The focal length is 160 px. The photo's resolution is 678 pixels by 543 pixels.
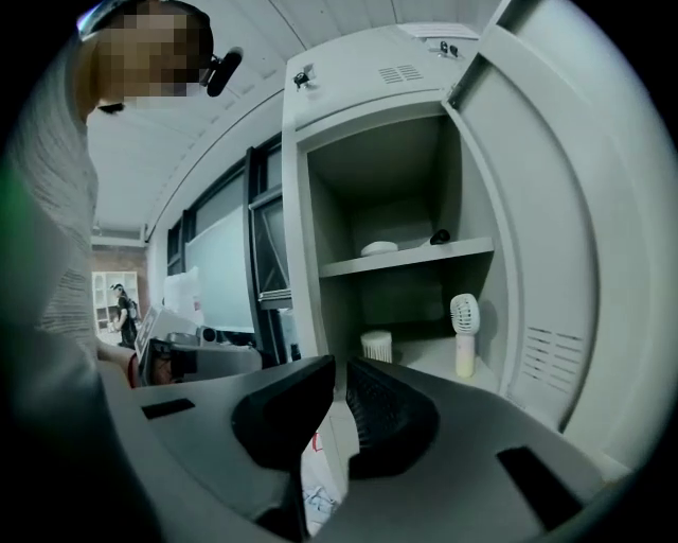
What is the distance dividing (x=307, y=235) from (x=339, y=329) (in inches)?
9.00

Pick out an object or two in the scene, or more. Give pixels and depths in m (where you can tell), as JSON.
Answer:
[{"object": "white ribbed cup", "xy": [376, 347], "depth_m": 0.252}, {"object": "locker door", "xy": [561, 266]}, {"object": "small white hand fan", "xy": [465, 334], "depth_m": 0.196}]

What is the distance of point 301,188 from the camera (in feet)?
0.727

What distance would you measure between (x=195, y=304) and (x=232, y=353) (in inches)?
47.11

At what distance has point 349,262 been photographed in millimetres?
248

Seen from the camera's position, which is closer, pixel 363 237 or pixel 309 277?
pixel 309 277

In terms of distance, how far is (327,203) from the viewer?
15.71 inches

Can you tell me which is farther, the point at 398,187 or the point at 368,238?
the point at 368,238

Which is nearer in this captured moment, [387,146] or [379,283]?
[387,146]

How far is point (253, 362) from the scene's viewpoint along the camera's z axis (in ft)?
0.373

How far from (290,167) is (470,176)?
11.40 inches

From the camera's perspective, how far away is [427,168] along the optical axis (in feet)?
1.147

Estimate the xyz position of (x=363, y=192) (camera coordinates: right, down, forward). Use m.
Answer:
(0.076, -0.256, 0.464)

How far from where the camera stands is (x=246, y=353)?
114 millimetres

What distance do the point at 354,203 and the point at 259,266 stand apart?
1.028 metres

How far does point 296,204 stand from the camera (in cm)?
21.6

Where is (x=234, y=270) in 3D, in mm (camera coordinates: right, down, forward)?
(-867, -30, 1188)

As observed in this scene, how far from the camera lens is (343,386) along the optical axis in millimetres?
242
